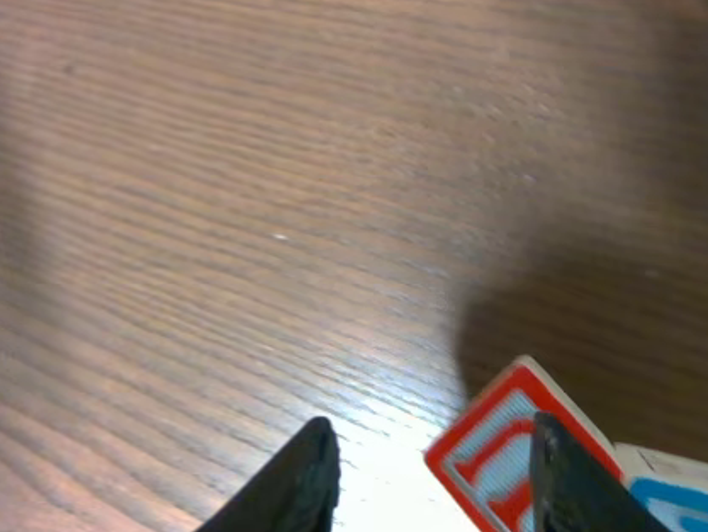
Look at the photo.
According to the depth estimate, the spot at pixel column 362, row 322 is 0.151m from the camera.
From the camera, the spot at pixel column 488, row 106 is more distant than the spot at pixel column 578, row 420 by 0.043m.
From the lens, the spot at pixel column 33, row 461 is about 0.184m away.
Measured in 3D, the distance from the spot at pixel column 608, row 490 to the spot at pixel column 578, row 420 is 0.041m.
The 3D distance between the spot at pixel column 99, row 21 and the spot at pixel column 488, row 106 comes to 0.136m.
